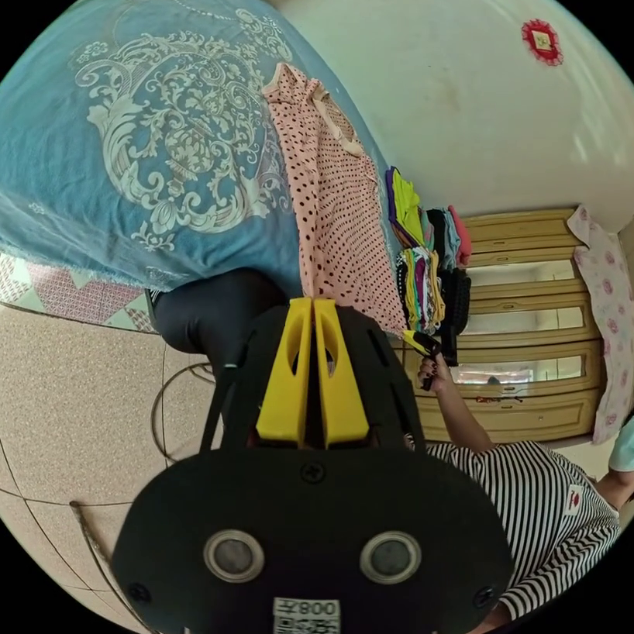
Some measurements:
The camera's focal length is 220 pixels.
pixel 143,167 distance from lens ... 0.163 metres
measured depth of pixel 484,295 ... 1.610 metres
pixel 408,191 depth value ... 1.222 metres
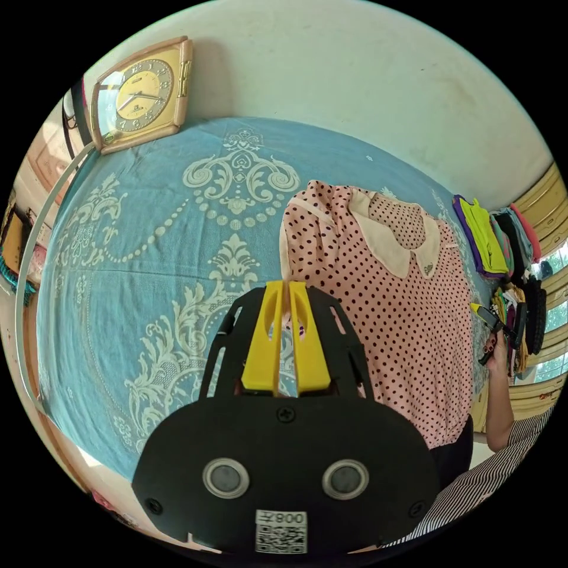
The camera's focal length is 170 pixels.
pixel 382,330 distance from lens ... 0.277 metres
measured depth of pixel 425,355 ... 0.272 metres
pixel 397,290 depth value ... 0.309 metres
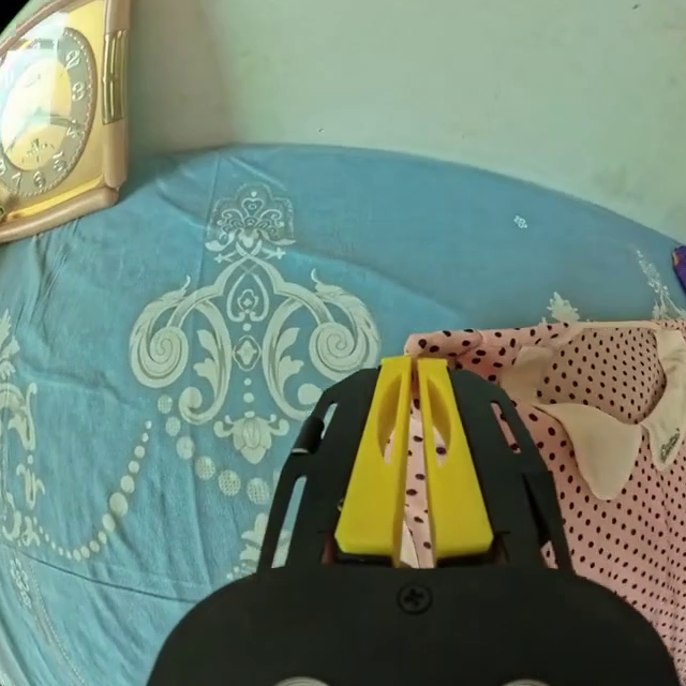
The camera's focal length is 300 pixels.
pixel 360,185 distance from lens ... 0.434 metres
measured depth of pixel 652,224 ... 0.580 metres
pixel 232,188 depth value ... 0.415 metres
